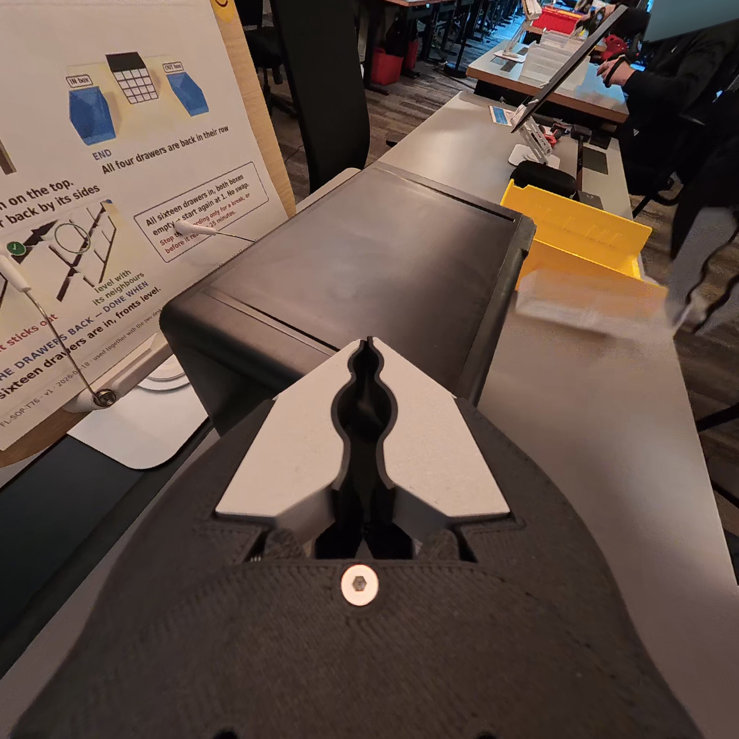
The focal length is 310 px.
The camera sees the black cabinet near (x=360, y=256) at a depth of 201 millimeters.
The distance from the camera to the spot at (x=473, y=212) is 262 millimeters.
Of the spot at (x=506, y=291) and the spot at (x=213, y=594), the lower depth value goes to the spot at (x=213, y=594).
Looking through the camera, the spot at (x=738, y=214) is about 225 millimeters away.
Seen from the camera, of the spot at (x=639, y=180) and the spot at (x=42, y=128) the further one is the spot at (x=639, y=180).
